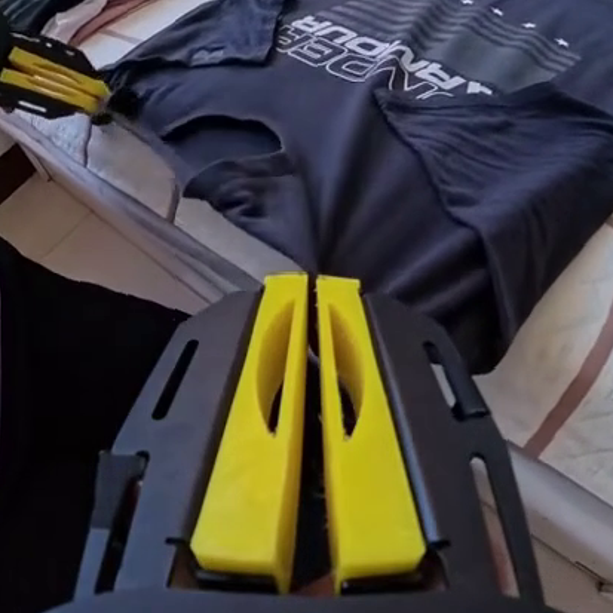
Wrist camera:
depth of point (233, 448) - 0.07 m
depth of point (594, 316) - 0.22 m
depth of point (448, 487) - 0.07 m
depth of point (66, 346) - 0.31 m
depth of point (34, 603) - 0.19 m
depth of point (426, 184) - 0.26 m
